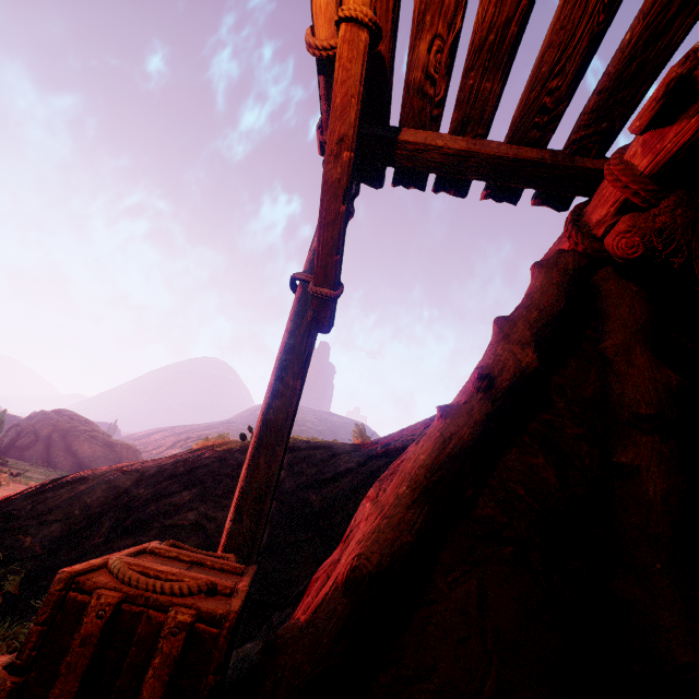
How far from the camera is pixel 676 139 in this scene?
6.89 feet

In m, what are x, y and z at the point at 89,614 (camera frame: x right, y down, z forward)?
(-0.91, 0.92, 1.22)

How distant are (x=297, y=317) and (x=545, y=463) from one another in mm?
2163

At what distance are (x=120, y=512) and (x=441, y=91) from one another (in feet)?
17.8

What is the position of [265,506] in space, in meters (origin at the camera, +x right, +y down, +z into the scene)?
(-0.58, 1.08, 2.41)

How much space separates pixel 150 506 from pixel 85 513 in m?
0.74

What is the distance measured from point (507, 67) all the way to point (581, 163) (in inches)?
37.3

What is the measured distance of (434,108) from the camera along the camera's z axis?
2.77m

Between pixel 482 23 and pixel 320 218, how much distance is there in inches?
62.6

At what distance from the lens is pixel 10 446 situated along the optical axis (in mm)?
28688

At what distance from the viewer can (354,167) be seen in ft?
8.34

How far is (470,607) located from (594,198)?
3094mm

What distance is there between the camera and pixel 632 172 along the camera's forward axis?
93.4 inches

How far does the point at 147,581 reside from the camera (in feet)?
4.40

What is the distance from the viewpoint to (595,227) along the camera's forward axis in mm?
2789

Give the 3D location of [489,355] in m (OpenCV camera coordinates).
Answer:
(1.08, 0.05, 2.68)

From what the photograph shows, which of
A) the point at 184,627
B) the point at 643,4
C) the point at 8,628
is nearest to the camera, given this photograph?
the point at 184,627

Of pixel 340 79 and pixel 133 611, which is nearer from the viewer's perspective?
pixel 133 611

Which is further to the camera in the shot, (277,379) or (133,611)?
(277,379)

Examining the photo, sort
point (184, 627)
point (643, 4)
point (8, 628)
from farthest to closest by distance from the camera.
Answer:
point (8, 628) > point (643, 4) > point (184, 627)

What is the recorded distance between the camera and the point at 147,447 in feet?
204

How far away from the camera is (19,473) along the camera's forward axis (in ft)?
55.4

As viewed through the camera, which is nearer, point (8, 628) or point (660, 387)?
point (660, 387)
